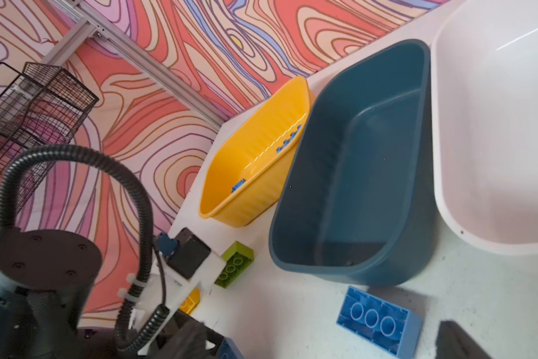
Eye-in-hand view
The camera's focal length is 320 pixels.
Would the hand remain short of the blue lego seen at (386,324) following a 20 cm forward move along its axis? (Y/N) N
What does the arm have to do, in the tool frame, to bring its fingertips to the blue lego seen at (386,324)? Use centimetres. right by 5.7 cm / down by 13.2 cm / forward by 10.3 cm
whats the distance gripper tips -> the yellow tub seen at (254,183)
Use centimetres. 35.3 cm
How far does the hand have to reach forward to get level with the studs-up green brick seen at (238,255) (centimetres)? 27.2 cm
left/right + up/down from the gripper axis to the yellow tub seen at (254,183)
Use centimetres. left by 8.0 cm / down by 13.8 cm
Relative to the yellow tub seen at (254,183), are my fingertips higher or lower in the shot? lower
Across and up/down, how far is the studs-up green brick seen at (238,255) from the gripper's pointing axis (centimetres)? left by 10.3 cm / down by 22.1 cm
